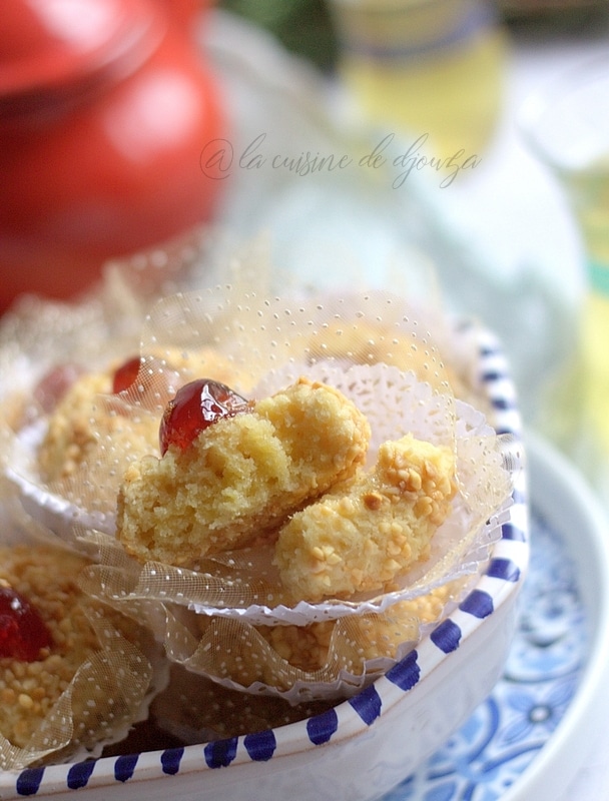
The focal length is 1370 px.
How far do you reckon the red candied cherry @ (197, 412) is from the golden cookie crust @ (240, 475) in millimeters? Roughly is fine.
About 15 millimetres

What is the depth value of the red candied cherry @ (197, 412) in millimeters? Roughly is fine.
About 255 millimetres

How far away from the viewer does the golden cookie crust @ (240, 475) sit in millimeters? Roughly is fine.
About 249 millimetres

